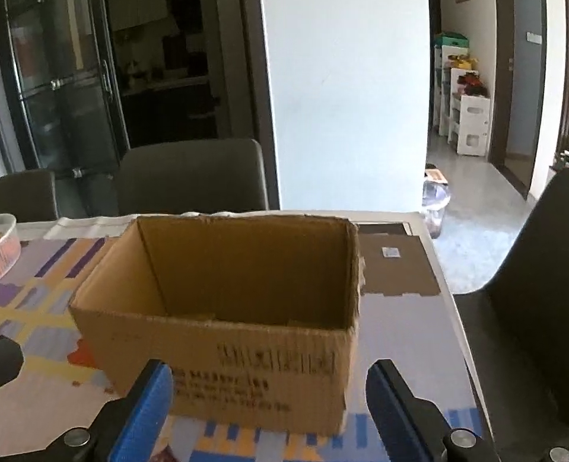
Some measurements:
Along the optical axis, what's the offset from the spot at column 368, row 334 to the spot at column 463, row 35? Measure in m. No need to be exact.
2.9

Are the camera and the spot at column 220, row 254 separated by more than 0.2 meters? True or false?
true

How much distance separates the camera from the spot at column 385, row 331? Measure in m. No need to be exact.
0.4

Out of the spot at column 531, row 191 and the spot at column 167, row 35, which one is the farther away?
spot at column 167, row 35

